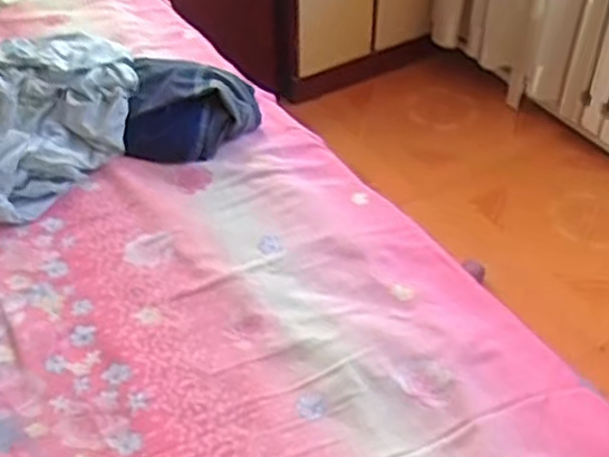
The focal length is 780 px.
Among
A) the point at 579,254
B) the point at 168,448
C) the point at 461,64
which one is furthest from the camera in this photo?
the point at 461,64

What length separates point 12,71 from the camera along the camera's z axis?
1360 millimetres

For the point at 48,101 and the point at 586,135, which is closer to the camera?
the point at 48,101

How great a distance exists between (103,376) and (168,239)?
25.1 cm

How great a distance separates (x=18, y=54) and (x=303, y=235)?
651mm

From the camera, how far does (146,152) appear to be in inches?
50.73

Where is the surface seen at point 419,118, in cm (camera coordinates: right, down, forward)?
(33.0, -31.4, 222.9)

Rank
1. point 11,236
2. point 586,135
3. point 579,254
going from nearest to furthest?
point 11,236
point 579,254
point 586,135

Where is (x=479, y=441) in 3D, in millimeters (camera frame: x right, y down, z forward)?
(190, 233, 847)

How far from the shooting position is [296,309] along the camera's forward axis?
101.9cm

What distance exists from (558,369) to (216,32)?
5.319ft

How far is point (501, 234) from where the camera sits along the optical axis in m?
1.845

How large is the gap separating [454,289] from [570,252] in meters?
0.857

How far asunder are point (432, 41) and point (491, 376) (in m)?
1.717

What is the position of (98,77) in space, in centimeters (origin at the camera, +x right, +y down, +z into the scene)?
(-34.1, -25.1, 130.9)

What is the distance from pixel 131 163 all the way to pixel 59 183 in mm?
118

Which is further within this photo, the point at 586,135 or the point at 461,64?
the point at 461,64

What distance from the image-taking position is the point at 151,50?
5.312 ft

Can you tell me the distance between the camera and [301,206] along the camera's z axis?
118.2 centimetres

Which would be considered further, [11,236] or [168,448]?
[11,236]

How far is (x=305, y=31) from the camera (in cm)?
229.8

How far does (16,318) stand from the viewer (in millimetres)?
1029

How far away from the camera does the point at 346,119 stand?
2.271m
